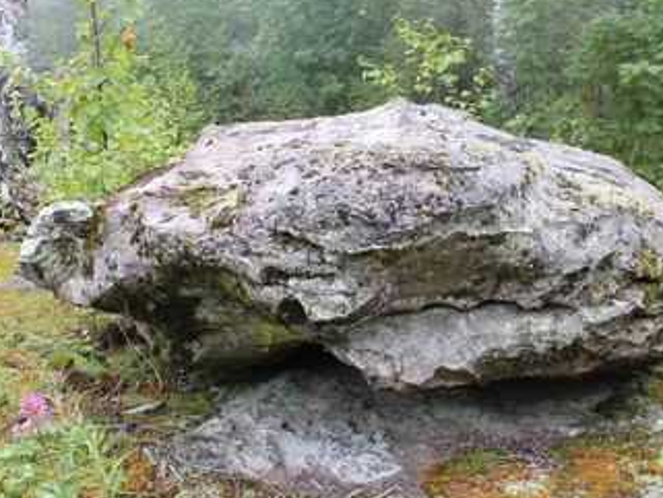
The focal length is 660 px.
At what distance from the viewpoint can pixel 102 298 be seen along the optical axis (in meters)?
2.73

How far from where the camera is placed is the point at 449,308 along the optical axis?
97.2 inches

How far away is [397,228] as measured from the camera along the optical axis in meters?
2.24

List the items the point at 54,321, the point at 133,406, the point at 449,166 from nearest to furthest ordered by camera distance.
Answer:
the point at 449,166 → the point at 133,406 → the point at 54,321

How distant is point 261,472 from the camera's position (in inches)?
94.9

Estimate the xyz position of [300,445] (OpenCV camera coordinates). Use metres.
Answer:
(-0.12, 0.74, 2.53)

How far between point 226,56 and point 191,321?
1129cm

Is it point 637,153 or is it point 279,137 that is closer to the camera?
point 279,137

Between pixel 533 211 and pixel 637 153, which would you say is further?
pixel 637 153

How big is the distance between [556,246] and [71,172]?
2.89m

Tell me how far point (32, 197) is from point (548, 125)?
5728mm

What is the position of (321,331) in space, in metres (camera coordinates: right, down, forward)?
(-0.04, 0.30, 2.40)

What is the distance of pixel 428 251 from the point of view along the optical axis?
7.51 ft

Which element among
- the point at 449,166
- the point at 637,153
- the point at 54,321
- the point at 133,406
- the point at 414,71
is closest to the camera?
the point at 449,166

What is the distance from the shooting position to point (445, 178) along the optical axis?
2332 mm

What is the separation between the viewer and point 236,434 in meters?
2.58

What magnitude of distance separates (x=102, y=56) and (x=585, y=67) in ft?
18.5

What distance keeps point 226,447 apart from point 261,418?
187mm

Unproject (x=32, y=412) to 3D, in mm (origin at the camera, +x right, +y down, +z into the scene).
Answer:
(-830, 452, 1866)

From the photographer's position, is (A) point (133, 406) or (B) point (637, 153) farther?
(B) point (637, 153)

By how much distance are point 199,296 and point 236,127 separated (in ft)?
4.79

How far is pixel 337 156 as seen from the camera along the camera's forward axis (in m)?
2.56

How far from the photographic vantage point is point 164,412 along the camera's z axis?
276cm
